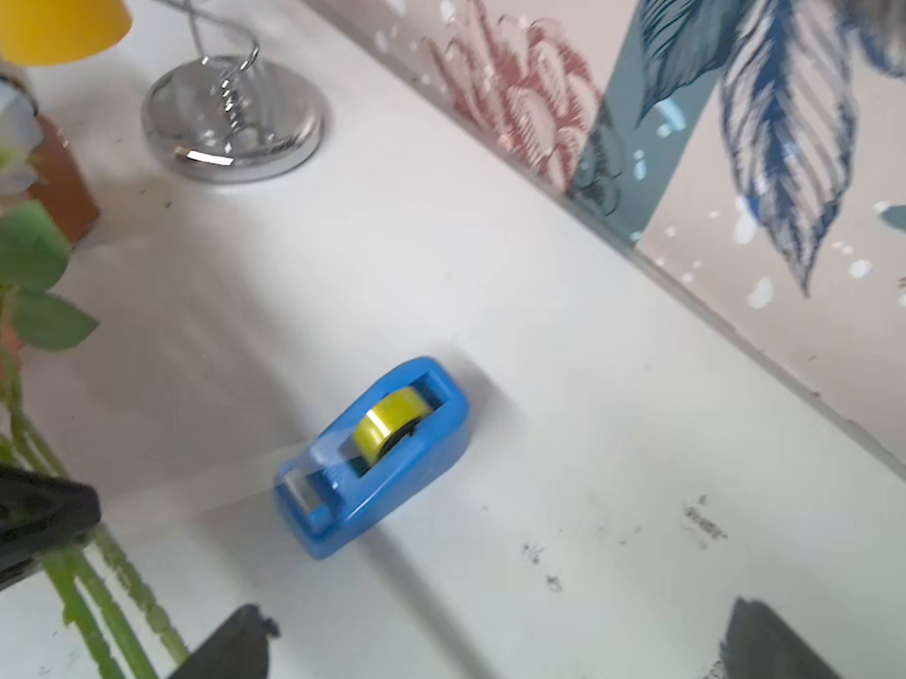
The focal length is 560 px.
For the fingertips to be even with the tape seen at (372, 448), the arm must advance 18.8 centimeters.
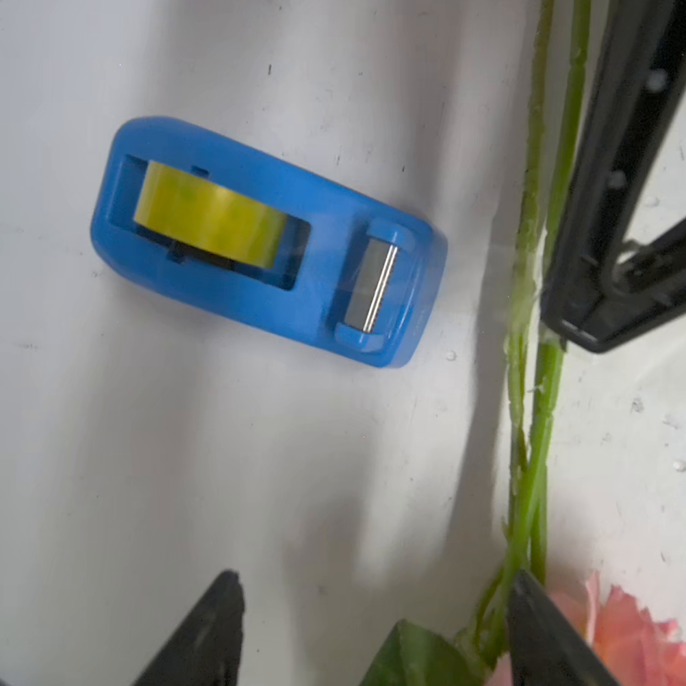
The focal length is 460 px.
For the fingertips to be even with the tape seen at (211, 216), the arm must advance 7.2 centimeters.
